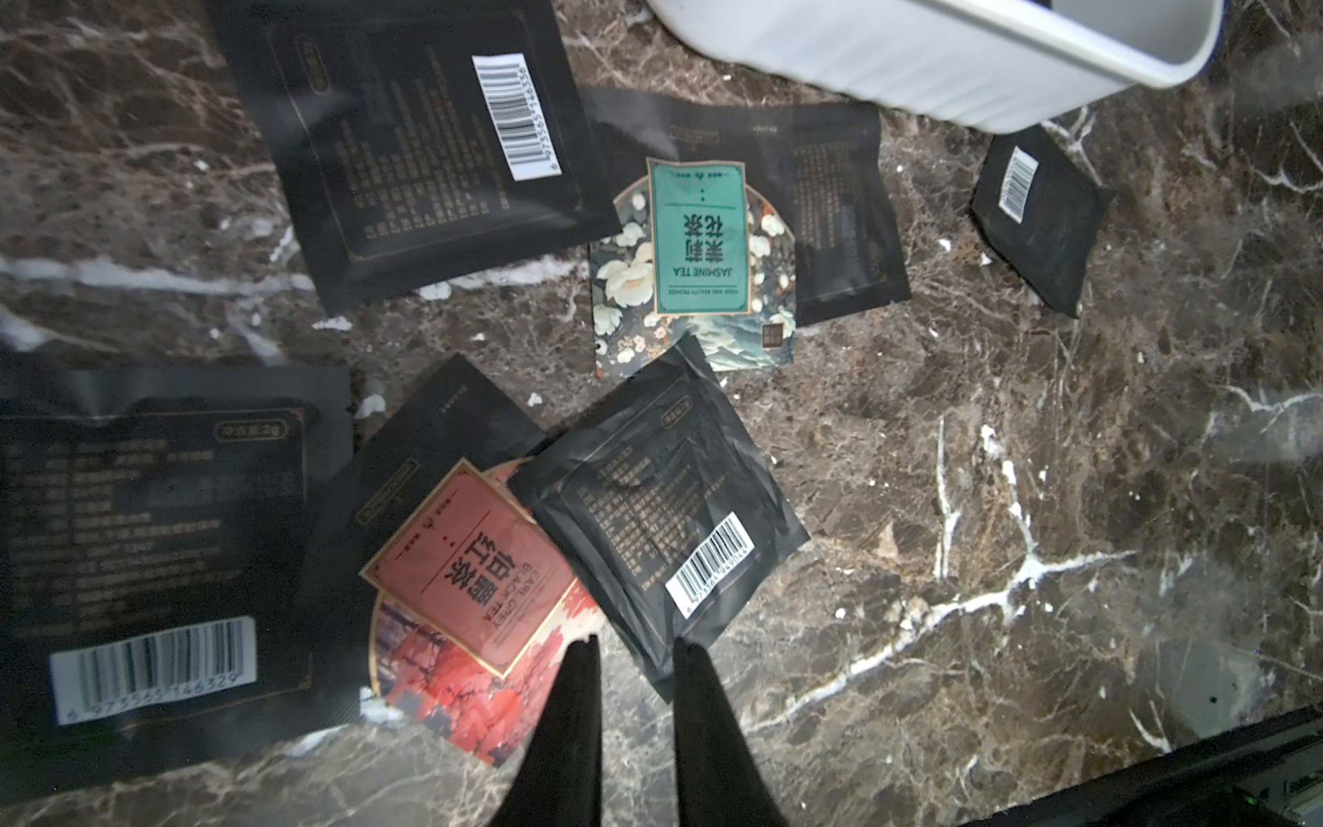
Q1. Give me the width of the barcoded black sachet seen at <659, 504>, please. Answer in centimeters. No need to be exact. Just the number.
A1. 8

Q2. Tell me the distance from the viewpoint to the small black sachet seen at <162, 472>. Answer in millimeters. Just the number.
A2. 108

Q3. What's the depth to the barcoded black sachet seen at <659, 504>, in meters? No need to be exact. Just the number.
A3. 0.16

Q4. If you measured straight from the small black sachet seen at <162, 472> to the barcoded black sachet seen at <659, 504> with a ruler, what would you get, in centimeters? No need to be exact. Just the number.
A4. 13

